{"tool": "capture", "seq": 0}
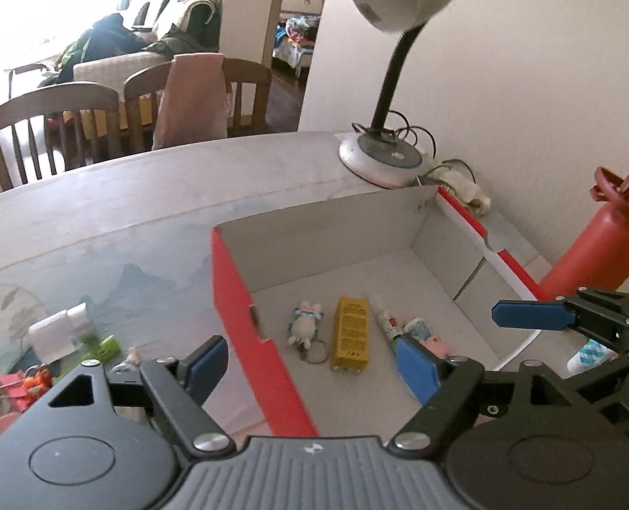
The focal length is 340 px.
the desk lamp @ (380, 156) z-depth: 22.7 inches
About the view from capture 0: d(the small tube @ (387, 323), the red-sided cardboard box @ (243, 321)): 6.5 inches
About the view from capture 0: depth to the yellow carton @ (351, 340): 12.2 inches
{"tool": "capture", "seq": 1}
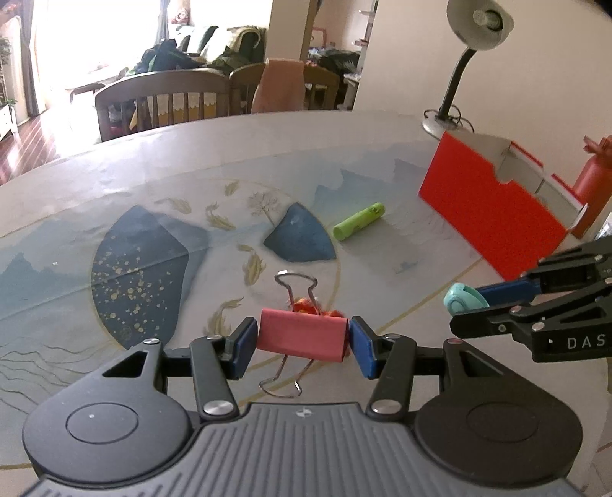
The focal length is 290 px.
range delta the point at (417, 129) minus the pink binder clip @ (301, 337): 19.6 inches
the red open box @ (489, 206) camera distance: 11.6 inches
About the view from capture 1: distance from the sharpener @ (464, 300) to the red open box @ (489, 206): 7.7 inches
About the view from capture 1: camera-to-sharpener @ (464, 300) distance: 6.7 inches
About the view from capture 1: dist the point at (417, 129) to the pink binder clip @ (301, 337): 26.9 inches
